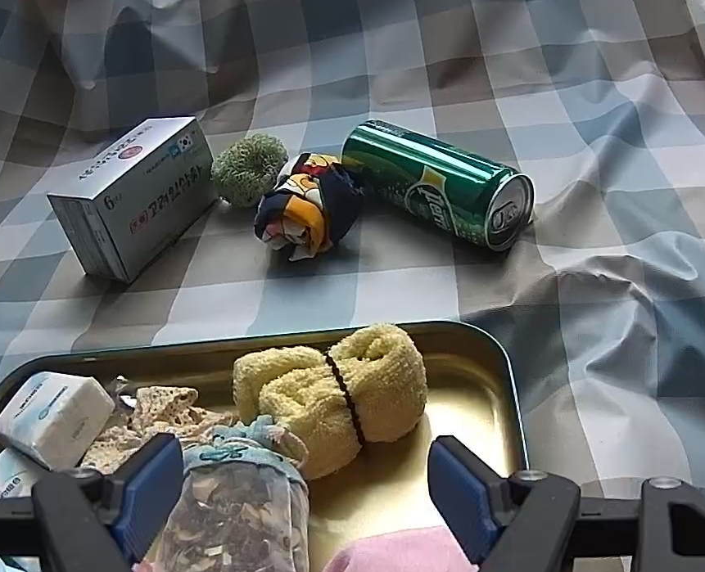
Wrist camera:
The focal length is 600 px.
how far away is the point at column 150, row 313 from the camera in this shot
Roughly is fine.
41 centimetres
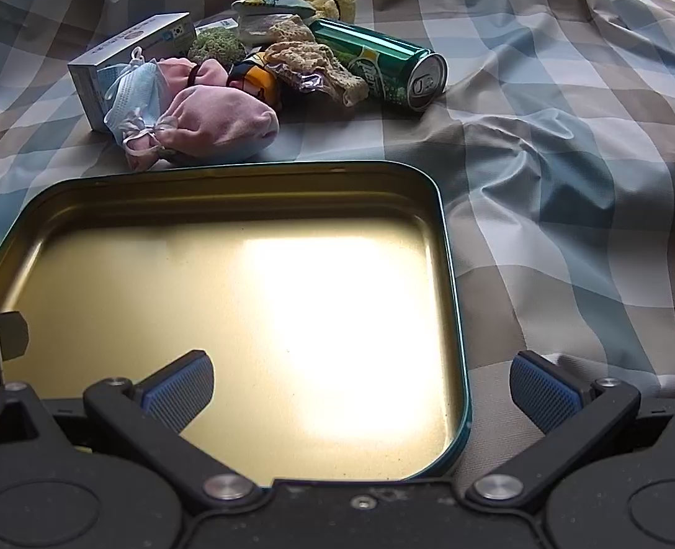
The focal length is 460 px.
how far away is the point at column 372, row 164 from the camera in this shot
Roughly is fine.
29 centimetres
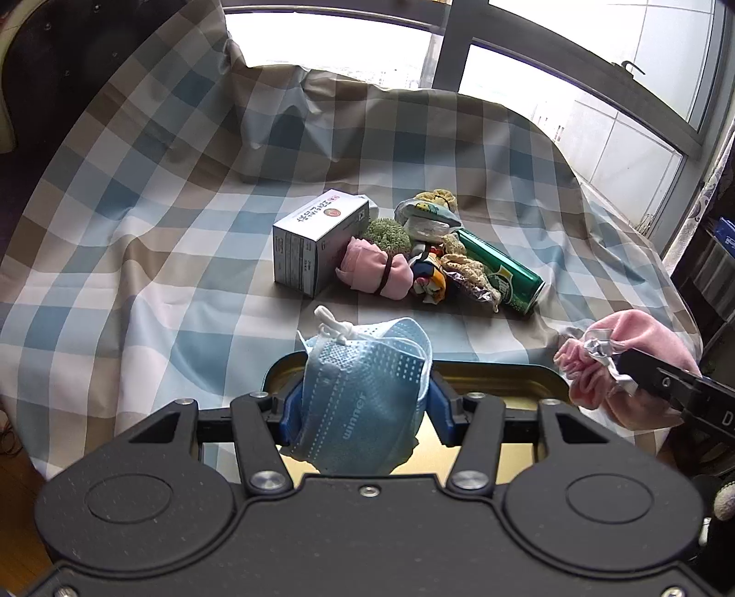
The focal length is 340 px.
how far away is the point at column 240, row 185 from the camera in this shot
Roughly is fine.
57 centimetres
